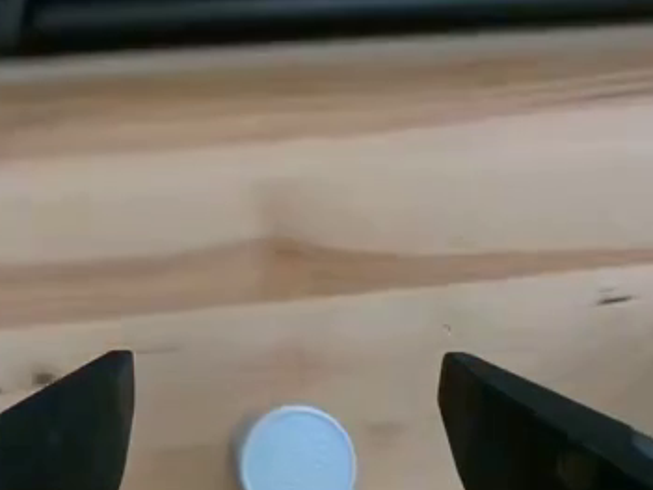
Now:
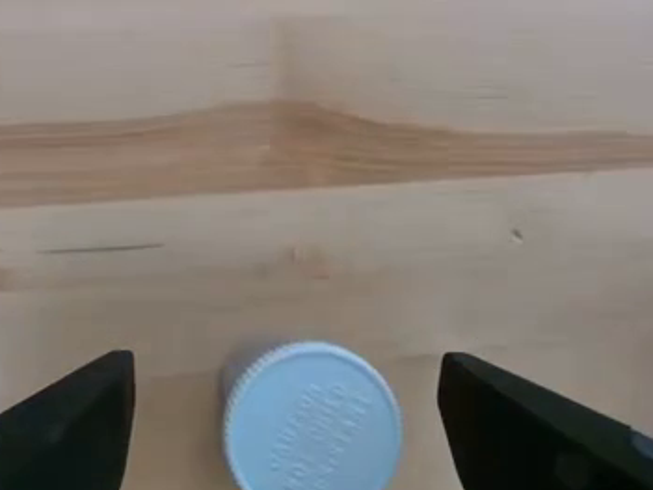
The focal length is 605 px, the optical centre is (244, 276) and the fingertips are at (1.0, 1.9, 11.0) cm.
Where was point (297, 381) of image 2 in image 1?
[287, 432]
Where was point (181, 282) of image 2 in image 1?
[197, 374]
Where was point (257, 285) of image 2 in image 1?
[253, 375]
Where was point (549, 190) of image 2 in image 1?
[470, 295]
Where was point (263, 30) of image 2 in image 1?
[257, 189]
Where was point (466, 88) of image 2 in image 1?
[406, 224]
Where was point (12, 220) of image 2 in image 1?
[70, 332]
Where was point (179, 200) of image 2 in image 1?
[194, 313]
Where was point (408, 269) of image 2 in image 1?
[367, 357]
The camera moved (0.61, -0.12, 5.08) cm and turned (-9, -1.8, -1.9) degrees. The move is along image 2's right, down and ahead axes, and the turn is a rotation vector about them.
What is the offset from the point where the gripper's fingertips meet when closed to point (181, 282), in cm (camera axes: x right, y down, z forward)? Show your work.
Match in image 1: (197, 374)
Lens distortion: small
With the camera's turn undone = (197, 374) rotated by (9, 1.8, 1.9) degrees = (215, 277)
Disparity in x = 215 − 181 = 34 px
Pixels from centre = 215 − 244 = -29 px
Depth = (focal length × move right − pixels from centre × move ahead) ÷ disparity = (605 × 0.61 − (-29) × 5.08) ÷ 34 = (369.05 − (-147.32)) ÷ 34 = 516.37 ÷ 34 = 15.2 cm
Right of the camera = (x − centre x) × depth ÷ focal length = (181 − 244) × 15.2 ÷ 605 = -1.6 cm
Down from the camera = (y − centre y) × depth ÷ focal length = (282 − 276) × 15.2 ÷ 605 = 0.2 cm
From the fingertips = (right, down, depth) − fingertips = (-1.6, 0.2, 15.2) − (1.0, 1.9, 11.0) = (-2.6, -1.7, 4.2) cm
Would closing now pinch that exact spot? no
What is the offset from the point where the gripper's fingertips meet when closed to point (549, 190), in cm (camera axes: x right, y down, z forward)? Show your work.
Match in image 1: (470, 295)
Lens distortion: small
With the camera's turn undone = (470, 295) rotated by (9, 1.8, 1.9) degrees = (494, 207)
Disparity in x = 494 − 549 = -55 px
Pixels from centre = 494 − 244 = 250 px
Depth = (focal length × move right − pixels from centre × move ahead) ÷ disparity = (605 × 0.61 − 250 × 5.08) ÷ (-55) = (369.05 − 1270) ÷ (-55) = -900.95 ÷ (-55) = 16.4 cm
Right of the camera = (x − centre x) × depth ÷ focal length = (549 − 244) × 16.4 ÷ 605 = 8.3 cm
Down from the camera = (y − centre y) × depth ÷ focal length = (190 − 276) × 16.4 ÷ 605 = -2.3 cm
From the fingertips = (right, down, depth) − fingertips = (8.3, -2.3, 16.4) − (1.0, 1.9, 11.0) = (7.3, -4.2, 5.4) cm
Would closing now pinch that exact spot? no
